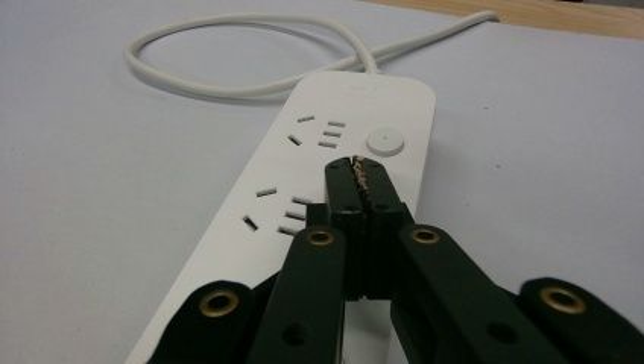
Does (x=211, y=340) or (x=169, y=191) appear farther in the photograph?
(x=169, y=191)

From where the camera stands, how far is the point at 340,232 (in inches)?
2.96

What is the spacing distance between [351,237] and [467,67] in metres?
0.190

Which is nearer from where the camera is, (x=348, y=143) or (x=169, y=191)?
(x=348, y=143)

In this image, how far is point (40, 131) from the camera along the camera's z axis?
223 mm

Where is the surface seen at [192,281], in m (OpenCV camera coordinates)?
(-0.041, 0.031, 0.104)

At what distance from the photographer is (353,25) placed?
27.6 centimetres

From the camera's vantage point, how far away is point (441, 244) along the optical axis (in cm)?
6.9

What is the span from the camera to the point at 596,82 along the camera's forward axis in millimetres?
197

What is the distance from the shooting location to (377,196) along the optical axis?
0.085m

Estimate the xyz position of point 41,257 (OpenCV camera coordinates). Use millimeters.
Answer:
(-130, 35, 152)

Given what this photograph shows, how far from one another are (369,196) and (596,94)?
18.8cm

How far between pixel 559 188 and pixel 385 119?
8.6cm

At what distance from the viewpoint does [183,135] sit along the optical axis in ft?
0.664

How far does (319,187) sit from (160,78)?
190mm

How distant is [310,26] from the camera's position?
283 millimetres

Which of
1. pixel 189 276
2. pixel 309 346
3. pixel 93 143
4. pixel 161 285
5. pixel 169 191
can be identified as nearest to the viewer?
pixel 309 346
